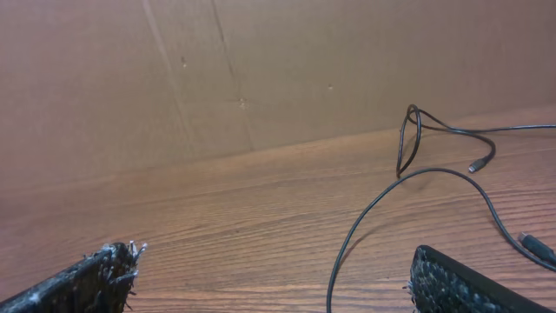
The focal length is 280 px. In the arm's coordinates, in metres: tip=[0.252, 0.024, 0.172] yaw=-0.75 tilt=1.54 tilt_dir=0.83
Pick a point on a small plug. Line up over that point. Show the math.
Small plug: pixel (532, 243)
Spot straight below the gripper: below the picture
Gap right in the picture ≈ 0.212 m
Gap up in the picture ≈ 0.138 m
Picture right, in the arm's axes = (cos(yaw), sin(yaw)) = (cos(-0.75), sin(-0.75)) = (0.732, -0.682)
Picture up, in the arm's axes = (-sin(yaw), cos(yaw)) = (0.682, 0.732)
Move = gap right · picture right + gap up · picture up = 0.212 · (0.732, -0.682) + 0.138 · (0.682, 0.732) = (0.249, -0.044) m
New position = tip + move = (0.252, 0.024) + (0.249, -0.044) = (0.501, -0.020) m
Distance to move = √(0.249² + (-0.044)²) = 0.253 m
Lined up before the move (within 0.02 m)? 0.253 ≥ 0.02, so no
